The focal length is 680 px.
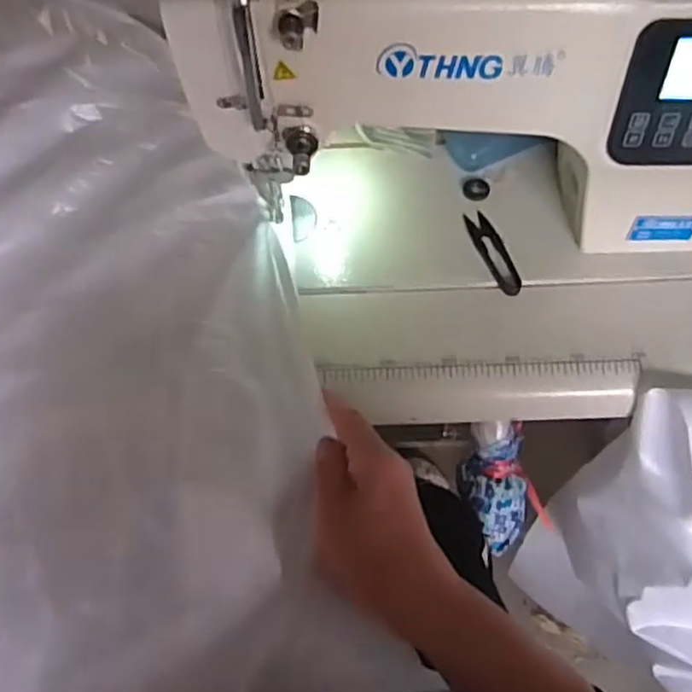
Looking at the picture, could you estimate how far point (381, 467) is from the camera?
1.215 ft

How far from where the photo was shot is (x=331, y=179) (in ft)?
2.220

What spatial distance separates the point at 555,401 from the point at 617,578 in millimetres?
255

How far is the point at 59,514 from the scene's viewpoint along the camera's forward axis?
20.13 inches

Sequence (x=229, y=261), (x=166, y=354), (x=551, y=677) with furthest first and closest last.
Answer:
1. (x=229, y=261)
2. (x=166, y=354)
3. (x=551, y=677)

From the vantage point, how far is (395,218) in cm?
65.4

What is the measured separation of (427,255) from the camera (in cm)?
63.1

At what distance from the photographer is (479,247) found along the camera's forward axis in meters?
0.625

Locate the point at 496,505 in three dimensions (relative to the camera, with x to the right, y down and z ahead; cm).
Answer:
(16.7, 17.8, 74.3)

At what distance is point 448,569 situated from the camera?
359 mm

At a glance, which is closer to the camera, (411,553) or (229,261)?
(411,553)

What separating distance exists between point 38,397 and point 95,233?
16.6 cm

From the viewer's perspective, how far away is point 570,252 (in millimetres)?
617

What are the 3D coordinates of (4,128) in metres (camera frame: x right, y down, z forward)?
(-0.339, -0.214, 0.709)

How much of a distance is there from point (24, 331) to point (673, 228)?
1.798 feet

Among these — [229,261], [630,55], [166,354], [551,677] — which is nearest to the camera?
[551,677]

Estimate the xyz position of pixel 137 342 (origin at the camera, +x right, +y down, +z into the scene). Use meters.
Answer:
(-0.162, -0.001, 0.542)

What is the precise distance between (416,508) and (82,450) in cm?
27.8

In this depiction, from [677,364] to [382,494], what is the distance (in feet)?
1.104

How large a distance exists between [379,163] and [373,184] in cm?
2.8

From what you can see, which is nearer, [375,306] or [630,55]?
[630,55]

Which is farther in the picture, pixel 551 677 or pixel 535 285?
pixel 535 285

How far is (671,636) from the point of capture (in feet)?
2.242
